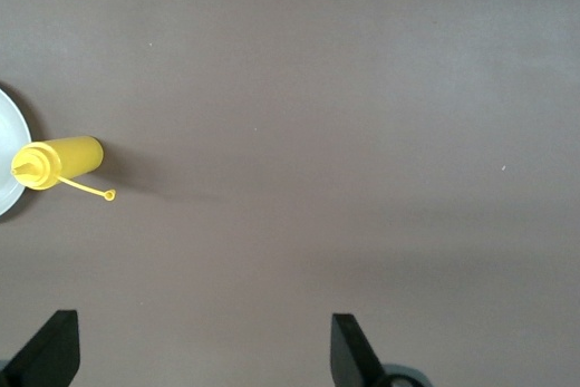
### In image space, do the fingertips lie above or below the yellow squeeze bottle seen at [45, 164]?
below

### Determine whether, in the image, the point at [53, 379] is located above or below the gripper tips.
below

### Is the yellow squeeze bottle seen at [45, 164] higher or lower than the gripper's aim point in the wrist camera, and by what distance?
up 0.031 m

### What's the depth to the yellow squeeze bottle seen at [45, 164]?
0.415 m

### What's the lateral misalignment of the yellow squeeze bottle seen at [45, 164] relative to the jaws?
left 0.172 m

